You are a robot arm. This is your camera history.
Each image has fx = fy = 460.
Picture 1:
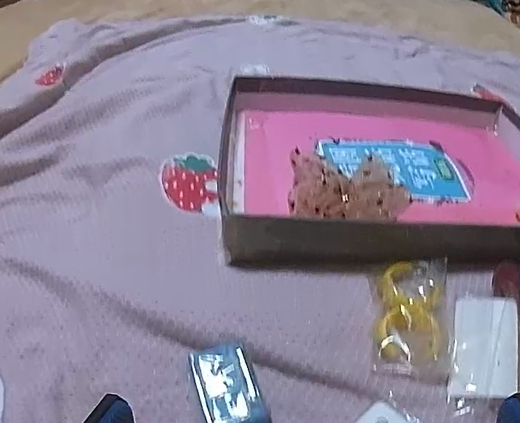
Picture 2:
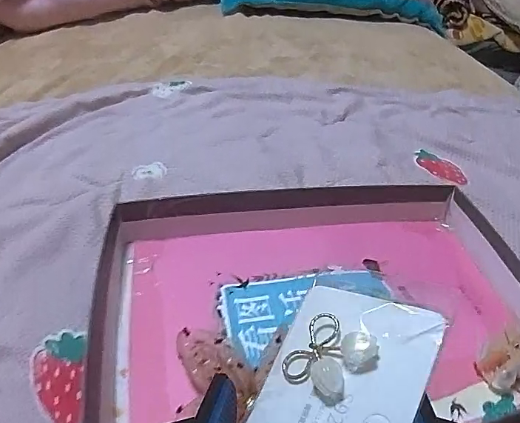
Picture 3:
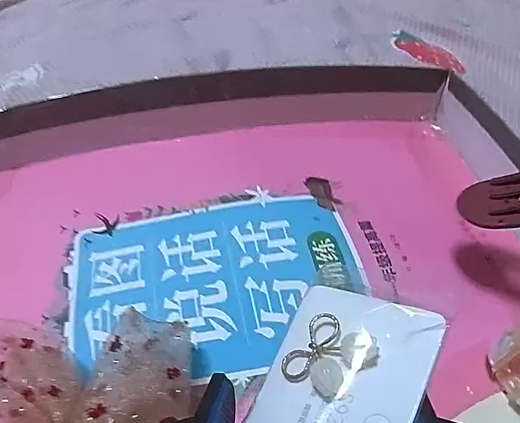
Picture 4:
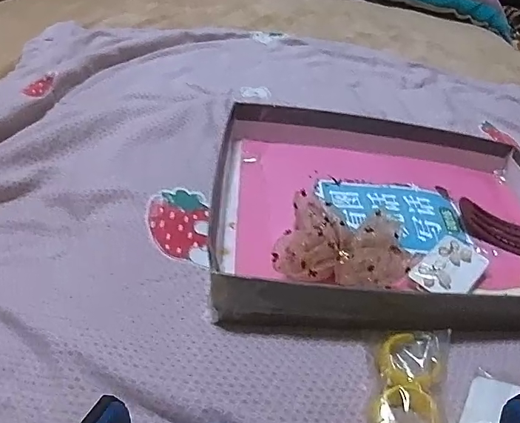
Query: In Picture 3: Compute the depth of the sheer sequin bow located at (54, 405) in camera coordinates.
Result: The photo places the sheer sequin bow located at (54, 405) at a depth of 4.7 in.
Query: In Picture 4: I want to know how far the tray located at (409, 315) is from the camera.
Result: The photo places the tray located at (409, 315) at a depth of 10.1 in.
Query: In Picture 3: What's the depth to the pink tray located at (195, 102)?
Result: The depth at the pink tray located at (195, 102) is 9.7 in.
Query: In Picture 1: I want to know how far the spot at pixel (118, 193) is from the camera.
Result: The z-distance from the camera to the spot at pixel (118, 193) is 13.5 in.
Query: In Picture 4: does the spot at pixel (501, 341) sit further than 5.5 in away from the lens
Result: Yes.
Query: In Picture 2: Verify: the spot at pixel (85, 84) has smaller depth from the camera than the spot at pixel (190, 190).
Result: No.
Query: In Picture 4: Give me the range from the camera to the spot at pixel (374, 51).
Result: The estimated depth of the spot at pixel (374, 51) from the camera is 27.6 in.
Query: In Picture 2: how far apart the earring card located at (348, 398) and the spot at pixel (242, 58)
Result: Going straight from the earring card located at (348, 398) to the spot at pixel (242, 58) covers 29.6 in.
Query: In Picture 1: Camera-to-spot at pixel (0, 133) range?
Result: The estimated depth of the spot at pixel (0, 133) from the camera is 15.3 in.
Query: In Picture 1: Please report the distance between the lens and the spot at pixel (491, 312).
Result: The spot at pixel (491, 312) appears at a camera distance of 9.6 in.
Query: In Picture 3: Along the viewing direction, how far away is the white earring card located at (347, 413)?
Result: The white earring card located at (347, 413) is at a depth of 4.0 in.
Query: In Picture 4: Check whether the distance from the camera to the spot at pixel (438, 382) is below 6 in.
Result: No.
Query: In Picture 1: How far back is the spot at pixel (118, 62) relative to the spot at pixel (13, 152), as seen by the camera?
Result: The camera's distance to the spot at pixel (118, 62) is greater than its distance to the spot at pixel (13, 152) by 7.2 in.
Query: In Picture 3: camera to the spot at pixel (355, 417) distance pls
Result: Judging by eye, the spot at pixel (355, 417) is 3.9 in from the camera.
